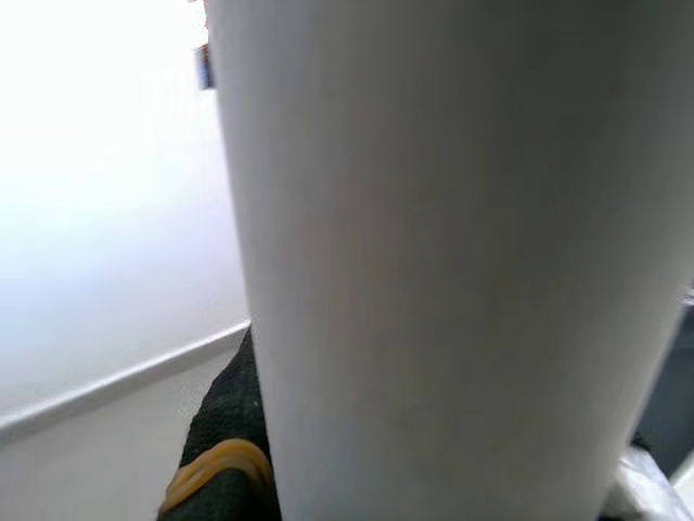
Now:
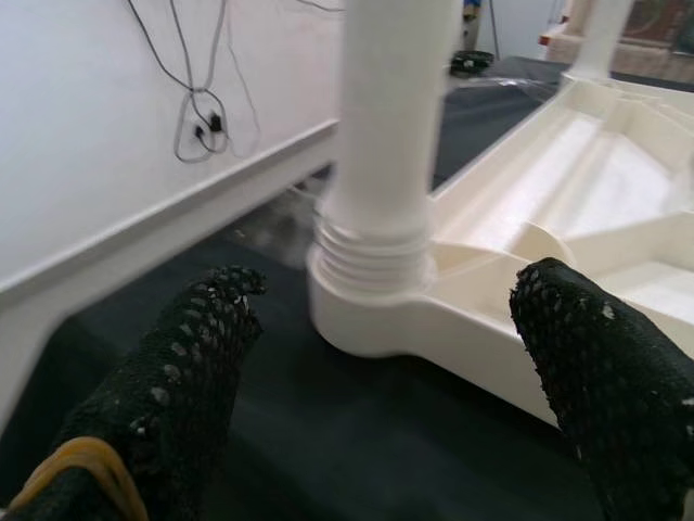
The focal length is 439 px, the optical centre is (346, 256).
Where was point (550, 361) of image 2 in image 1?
on the gripper
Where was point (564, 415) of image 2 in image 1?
on the gripper
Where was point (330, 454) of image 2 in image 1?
out of view
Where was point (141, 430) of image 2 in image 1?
on the gripper
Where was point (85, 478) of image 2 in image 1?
on the gripper
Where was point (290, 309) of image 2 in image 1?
out of view
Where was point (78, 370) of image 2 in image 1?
out of view
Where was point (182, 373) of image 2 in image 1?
on the gripper
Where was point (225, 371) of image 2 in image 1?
on the gripper
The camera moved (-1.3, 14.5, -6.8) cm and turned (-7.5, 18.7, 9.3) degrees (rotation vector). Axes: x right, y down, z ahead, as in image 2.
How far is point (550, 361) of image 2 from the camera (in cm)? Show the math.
In image 1: it moves with the camera, so can't triangulate
Depth by eye ≈ 8.6 cm
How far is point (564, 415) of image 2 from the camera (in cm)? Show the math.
In image 1: it moves with the camera, so can't triangulate
Depth by eye ≈ 8.3 cm
